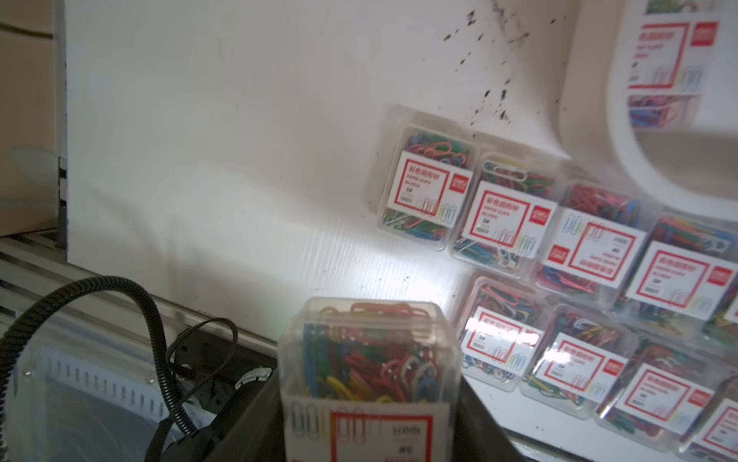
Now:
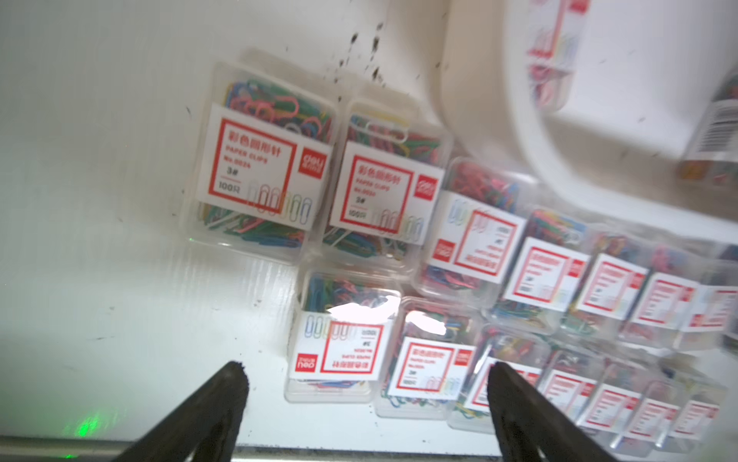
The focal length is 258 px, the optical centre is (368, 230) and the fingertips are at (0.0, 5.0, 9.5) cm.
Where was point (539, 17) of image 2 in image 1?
[656, 58]
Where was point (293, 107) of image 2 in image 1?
[447, 148]
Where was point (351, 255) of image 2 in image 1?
[471, 260]
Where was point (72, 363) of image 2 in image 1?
[302, 301]
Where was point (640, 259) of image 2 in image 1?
out of view
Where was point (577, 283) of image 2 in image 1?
[724, 292]
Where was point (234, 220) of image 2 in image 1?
[401, 220]
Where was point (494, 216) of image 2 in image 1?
[610, 228]
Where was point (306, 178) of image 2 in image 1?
[454, 193]
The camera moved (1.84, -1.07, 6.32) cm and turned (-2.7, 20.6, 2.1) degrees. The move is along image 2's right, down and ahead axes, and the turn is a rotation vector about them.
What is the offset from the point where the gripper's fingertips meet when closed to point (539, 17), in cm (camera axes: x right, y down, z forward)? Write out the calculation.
Same point in image 1: (656, 58)
Lens distortion: small
Without the rotation = (656, 58) rotated by (2.7, -20.6, -2.1) degrees = (503, 79)
Disparity in y = 79 - 17 = 62 px
Pixels from centre = 79 - 230 = -151 px
Depth = (focal length * move down - pixels from centre * move ahead) / disparity = (258 * (-1.07) - (-151) * 6.32) / 62 = (-276.06 - (-954.32)) / 62 = 678.26 / 62 = 10.9 cm
Right of the camera ~ 7.2 cm
Down from the camera ~ -8.4 cm
From the fingertips = (right, down, depth) - fingertips = (7.2, -8.4, 10.9) - (0.0, 5.0, 9.5) = (7.2, -13.4, 1.4) cm
Is that point where the fingertips would close? no
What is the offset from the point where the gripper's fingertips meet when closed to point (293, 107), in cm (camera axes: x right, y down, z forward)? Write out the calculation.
Same point in image 1: (447, 148)
Lens distortion: small
Without the rotation = (447, 148) rotated by (2.7, -20.6, -2.1) degrees = (349, 137)
Disparity in x = 349 - 293 = 56 px
Pixels from centre = 349 - 368 = -19 px
Depth = (focal length * move right - pixels from centre * move ahead) / disparity = (258 * 1.84 - (-19) * 6.32) / 56 = (474.72 - (-120.08)) / 56 = 594.8 / 56 = 10.6 cm
Right of the camera ~ -3.1 cm
Down from the camera ~ -4.7 cm
From the fingertips = (right, down, depth) - fingertips = (-3.1, -4.7, 10.6) - (0.0, 5.0, 9.5) = (-3.1, -9.7, 1.1) cm
Is that point where the fingertips would close? no
